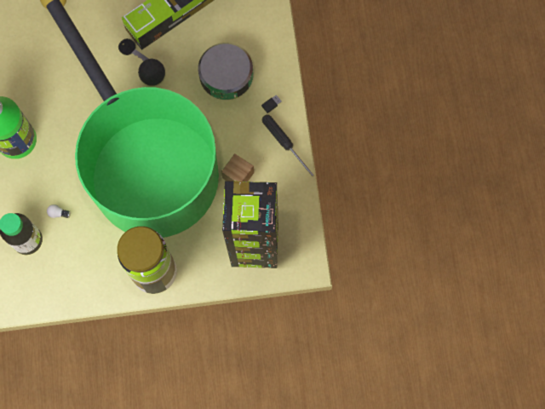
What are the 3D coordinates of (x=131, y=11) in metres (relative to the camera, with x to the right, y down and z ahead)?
(-0.220, -0.301, 1.549)

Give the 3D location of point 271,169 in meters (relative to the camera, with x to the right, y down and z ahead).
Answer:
(-0.002, -0.054, 1.520)

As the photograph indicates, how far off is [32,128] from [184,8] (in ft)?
0.985

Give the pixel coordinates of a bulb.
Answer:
(57,211)

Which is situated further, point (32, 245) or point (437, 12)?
point (437, 12)

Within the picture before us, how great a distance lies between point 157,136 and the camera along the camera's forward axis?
1533mm

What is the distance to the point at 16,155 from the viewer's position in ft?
4.973

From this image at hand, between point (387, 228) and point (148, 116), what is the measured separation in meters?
0.822

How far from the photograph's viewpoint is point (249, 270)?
4.843ft

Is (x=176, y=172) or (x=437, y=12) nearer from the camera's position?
(x=176, y=172)

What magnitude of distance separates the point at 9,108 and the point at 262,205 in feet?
1.372

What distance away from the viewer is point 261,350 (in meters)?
2.124

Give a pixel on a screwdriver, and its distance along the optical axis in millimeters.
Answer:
[281, 137], 1516 millimeters

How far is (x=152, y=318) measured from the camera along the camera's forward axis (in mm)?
2147

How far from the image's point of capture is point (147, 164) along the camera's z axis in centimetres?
152.0

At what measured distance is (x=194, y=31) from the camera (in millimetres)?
1586

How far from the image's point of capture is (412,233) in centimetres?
219.1

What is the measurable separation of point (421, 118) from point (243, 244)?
1033mm

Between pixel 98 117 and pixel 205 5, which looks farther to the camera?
pixel 205 5
